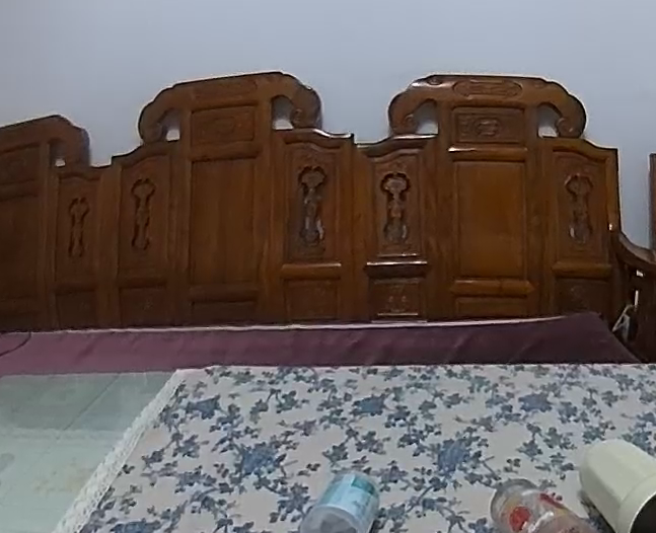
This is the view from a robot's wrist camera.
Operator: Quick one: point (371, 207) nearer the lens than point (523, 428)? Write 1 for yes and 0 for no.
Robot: 0
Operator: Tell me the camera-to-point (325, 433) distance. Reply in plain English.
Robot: Along the camera's viewing axis, point (325, 433) is 0.77 metres out.
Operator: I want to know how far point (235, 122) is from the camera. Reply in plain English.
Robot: The distance from the camera to point (235, 122) is 1.70 metres.
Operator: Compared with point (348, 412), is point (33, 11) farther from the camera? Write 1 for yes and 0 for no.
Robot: 1
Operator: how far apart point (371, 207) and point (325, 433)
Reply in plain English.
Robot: The actual distance between point (371, 207) and point (325, 433) is close to 0.96 metres.
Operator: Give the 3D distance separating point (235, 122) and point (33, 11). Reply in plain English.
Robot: Point (33, 11) lies at a distance from point (235, 122) of about 0.85 metres.
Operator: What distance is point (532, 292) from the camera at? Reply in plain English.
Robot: Along the camera's viewing axis, point (532, 292) is 1.57 metres out.
